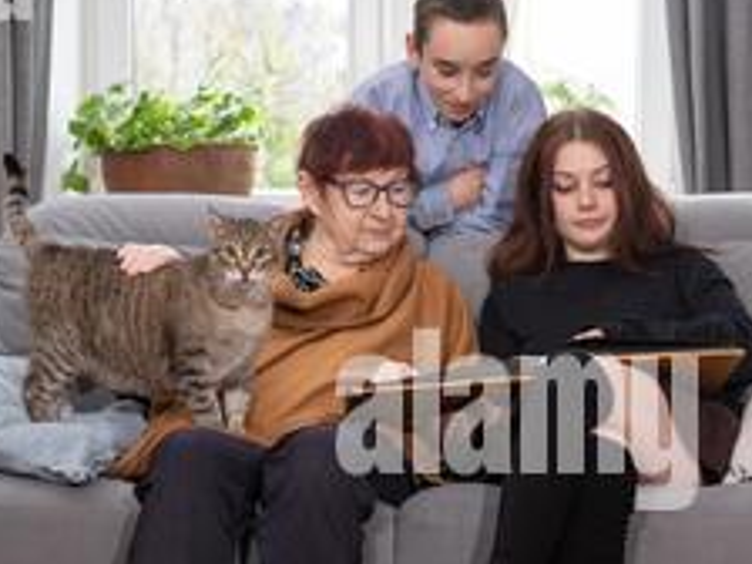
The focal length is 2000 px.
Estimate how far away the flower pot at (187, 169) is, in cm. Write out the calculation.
Endpoints: (100, 169), (256, 169)
Real size: about 33.4 cm
Apparent size = 256 - 100 = 156 px
Depth = focal length * real size / apparent size = 2000 * 33.4 / 156 = 428.2 cm
